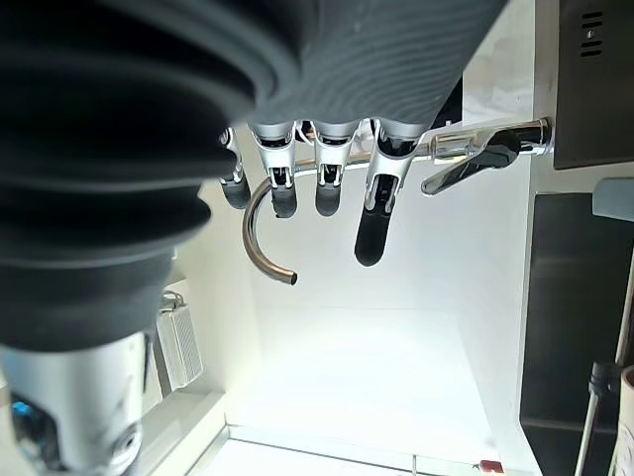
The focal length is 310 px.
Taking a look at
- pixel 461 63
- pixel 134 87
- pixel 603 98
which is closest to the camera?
pixel 134 87

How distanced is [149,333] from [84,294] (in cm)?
1.8

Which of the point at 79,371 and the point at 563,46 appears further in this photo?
the point at 563,46

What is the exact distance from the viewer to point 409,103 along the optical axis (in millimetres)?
81

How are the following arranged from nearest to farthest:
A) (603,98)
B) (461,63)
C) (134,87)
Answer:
(134,87)
(461,63)
(603,98)

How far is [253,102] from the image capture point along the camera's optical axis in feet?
0.21

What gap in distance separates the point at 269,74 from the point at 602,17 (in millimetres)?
473

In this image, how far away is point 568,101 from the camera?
35.6cm

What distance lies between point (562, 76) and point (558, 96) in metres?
0.02

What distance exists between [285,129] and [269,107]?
0.06 metres

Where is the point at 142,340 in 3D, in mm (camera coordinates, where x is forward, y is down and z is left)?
(66, 18, 34)

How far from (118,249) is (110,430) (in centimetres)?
4.1

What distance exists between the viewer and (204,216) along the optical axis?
0.07m

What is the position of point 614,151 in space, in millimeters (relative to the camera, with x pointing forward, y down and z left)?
(343, -114, -345)

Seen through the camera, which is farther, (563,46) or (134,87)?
(563,46)

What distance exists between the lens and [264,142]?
0.15m

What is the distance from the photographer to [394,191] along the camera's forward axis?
14.7cm

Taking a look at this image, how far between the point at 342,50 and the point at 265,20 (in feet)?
0.06

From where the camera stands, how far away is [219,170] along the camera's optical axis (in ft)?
0.22

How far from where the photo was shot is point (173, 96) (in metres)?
0.05

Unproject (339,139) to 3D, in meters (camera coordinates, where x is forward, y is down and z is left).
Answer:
(0.149, -0.055, -0.017)

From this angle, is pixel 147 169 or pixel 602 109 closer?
pixel 147 169

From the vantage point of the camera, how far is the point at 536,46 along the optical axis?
1.284 ft
